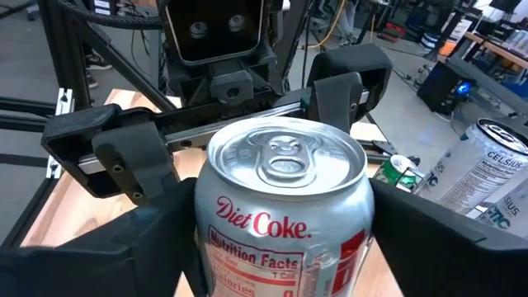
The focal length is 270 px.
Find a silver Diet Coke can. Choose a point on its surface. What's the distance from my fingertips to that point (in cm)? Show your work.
Where the fingertips would meet: at (288, 191), depth ≈ 10.9 cm
Silver Diet Coke can: at (284, 215), depth ≈ 7.5 cm
Ahead = object depth − fingertip depth = 7.5 − 10.9 = -3.4 cm
Right of the fingertips ≈ -0.5 cm
Down from the fingertips ≈ 0.1 cm
Total distance = √(ahead² + right² + down²) = √((-3.4)² + (-0.5)² + 0.1²) = 3.4 cm
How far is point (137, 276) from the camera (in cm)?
6.3
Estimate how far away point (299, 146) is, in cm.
9.2
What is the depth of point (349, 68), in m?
0.143
